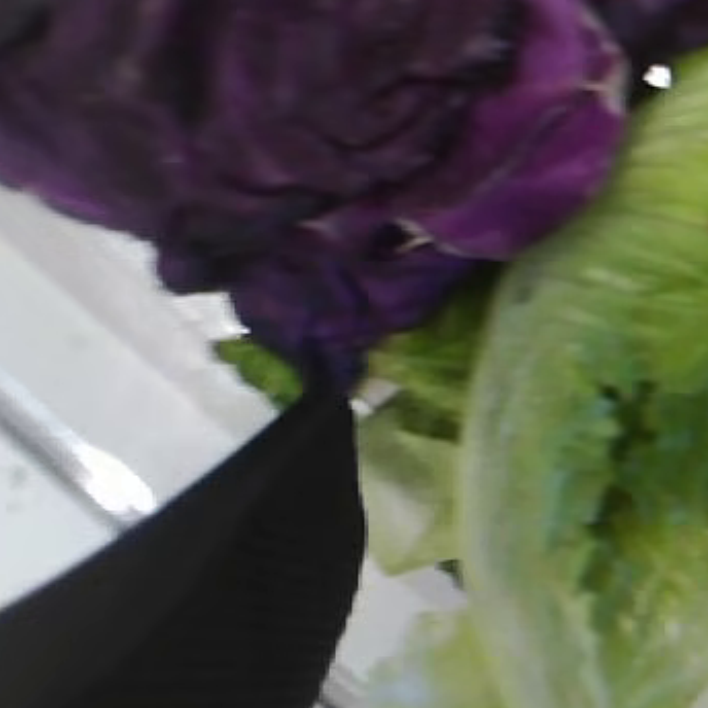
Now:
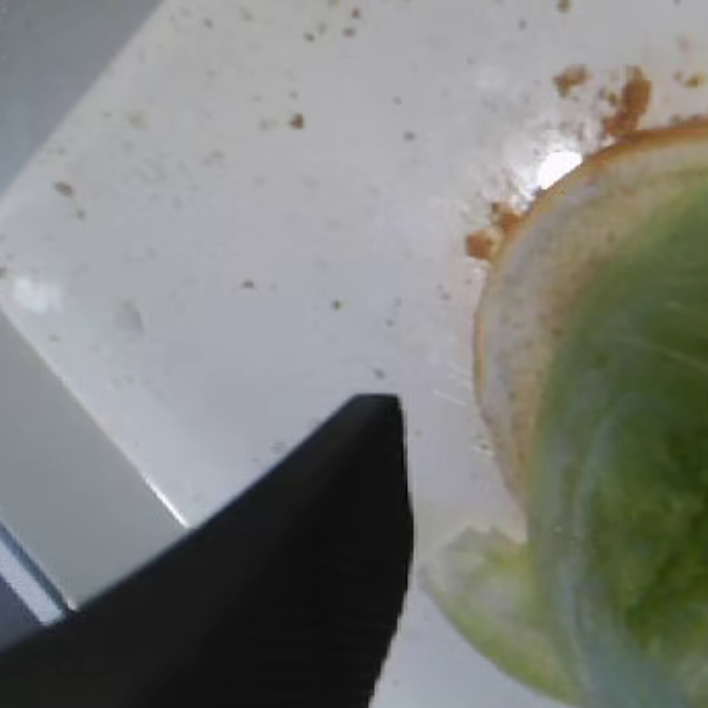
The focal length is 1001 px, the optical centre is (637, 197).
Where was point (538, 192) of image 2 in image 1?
out of view
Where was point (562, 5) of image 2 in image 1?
out of view
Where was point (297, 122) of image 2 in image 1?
out of view
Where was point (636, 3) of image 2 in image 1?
out of view
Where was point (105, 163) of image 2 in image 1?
out of view
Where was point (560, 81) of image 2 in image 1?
out of view
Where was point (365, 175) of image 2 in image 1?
out of view
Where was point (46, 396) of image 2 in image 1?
out of view
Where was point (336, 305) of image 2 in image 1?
out of view
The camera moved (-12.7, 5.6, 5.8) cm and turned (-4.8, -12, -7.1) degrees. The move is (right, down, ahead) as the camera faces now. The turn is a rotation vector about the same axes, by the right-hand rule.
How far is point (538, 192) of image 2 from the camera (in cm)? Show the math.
Match in image 1: out of view, so can't triangulate
Depth: about 17.7 cm
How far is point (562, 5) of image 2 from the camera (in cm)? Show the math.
Match in image 1: out of view, so can't triangulate
Depth: about 17.1 cm
